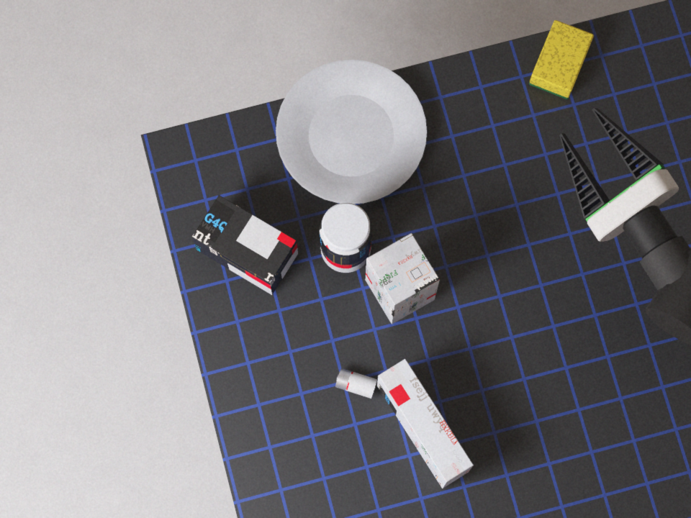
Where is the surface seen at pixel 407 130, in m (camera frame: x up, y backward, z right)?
(0.174, -2.254, 0.083)

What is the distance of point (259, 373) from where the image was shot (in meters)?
2.191

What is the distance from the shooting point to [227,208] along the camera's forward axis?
2.162m

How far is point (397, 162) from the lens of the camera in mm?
2245

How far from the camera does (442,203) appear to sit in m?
2.243

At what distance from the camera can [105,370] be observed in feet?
9.505

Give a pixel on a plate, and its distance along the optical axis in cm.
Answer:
(351,132), 226.1 cm

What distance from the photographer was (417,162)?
2.231 metres

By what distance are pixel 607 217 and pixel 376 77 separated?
416 mm

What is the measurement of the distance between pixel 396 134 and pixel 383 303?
24.3 centimetres

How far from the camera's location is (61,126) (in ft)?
9.831

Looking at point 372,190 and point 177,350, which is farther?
point 177,350

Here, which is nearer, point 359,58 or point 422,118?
point 422,118

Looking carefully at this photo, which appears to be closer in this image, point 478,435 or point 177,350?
point 478,435

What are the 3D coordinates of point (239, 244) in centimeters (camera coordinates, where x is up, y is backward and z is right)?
(1.9, -215.1, -13.7)

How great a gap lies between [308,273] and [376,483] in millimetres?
294

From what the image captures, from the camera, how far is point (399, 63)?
302.3 centimetres

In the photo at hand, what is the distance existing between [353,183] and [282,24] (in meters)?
0.872

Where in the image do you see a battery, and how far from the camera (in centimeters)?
(355, 383), 216.2 centimeters
